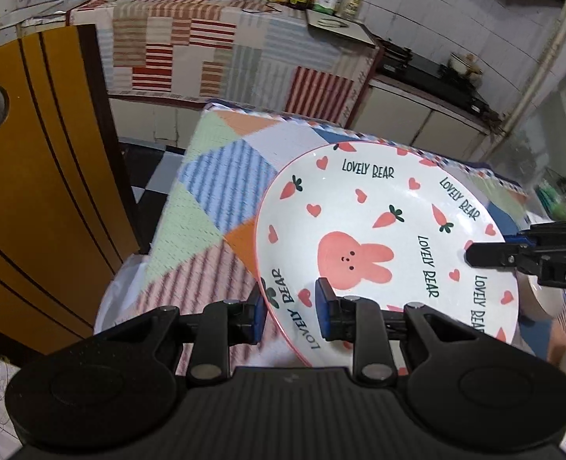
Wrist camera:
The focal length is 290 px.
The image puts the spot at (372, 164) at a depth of 21.8 centimeters.
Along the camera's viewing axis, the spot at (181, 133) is 131.5 centimeters out.
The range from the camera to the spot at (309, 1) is 104.9 centimeters.
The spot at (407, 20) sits 114.4 centimeters from the camera.
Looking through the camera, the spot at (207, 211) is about 33.3 centimeters away.
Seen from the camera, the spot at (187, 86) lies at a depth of 109.8 centimeters.
